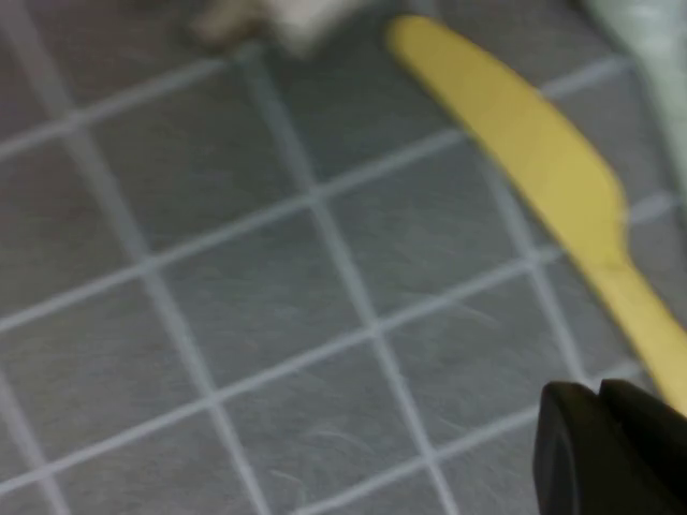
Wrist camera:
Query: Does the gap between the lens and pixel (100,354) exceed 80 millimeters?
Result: Yep
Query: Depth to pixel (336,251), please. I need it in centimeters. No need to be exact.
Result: 18 centimeters
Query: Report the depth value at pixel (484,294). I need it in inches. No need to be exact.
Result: 7 inches
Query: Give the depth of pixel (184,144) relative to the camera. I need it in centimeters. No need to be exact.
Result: 17 centimeters
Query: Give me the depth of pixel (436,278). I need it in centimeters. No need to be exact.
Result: 19 centimeters
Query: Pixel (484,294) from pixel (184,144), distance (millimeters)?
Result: 94 millimeters
